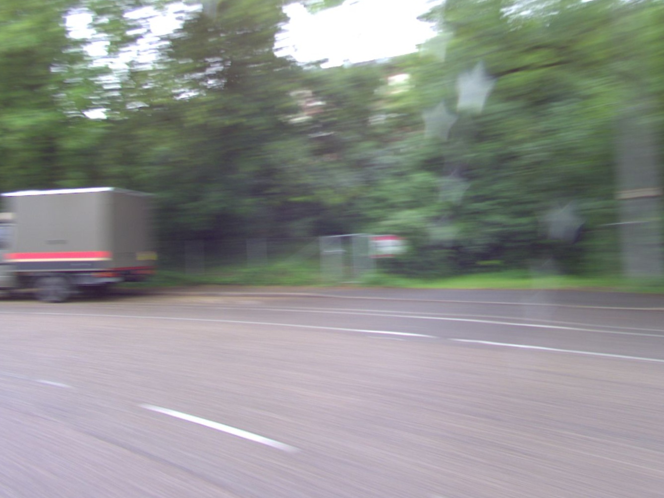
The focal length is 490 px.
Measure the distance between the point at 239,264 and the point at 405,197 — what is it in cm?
686

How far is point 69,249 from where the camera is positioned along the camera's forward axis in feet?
45.1

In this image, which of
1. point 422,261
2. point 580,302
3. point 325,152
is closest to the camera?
point 580,302

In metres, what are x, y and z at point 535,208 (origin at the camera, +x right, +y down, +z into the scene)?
(7.33, -1.41, 17.48)

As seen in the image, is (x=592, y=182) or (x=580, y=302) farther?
(x=592, y=182)

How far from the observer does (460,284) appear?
15.9m

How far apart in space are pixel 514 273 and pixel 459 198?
11.7 feet

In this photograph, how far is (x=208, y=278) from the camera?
17525mm

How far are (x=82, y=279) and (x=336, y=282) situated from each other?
7107 millimetres

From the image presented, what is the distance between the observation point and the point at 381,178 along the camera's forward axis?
18396 mm

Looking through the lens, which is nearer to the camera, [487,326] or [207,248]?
[487,326]

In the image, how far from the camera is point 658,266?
10.6m

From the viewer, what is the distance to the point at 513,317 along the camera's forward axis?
8779mm

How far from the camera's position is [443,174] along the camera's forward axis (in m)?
21.1

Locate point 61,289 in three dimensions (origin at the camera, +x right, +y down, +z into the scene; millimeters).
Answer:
(-7440, 1070, 13926)

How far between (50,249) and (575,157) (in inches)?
634

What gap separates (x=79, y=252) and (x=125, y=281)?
1.51m

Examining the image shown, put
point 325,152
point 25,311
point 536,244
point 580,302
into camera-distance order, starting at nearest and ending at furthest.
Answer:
point 580,302
point 25,311
point 536,244
point 325,152

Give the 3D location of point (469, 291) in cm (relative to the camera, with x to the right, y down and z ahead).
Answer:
(375, 111, 1336)

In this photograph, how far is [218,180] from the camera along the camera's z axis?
1669cm

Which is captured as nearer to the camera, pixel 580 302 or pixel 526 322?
pixel 526 322

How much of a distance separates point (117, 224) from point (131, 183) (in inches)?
223

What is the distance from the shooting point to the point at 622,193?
11871 mm
